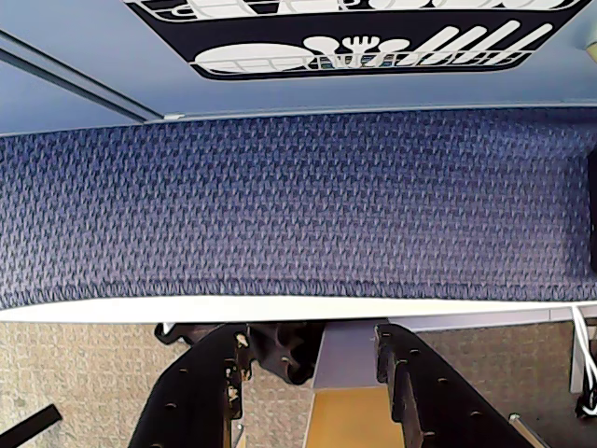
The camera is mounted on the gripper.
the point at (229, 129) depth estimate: 193 mm
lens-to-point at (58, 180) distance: 194 mm
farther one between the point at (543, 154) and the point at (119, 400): the point at (119, 400)
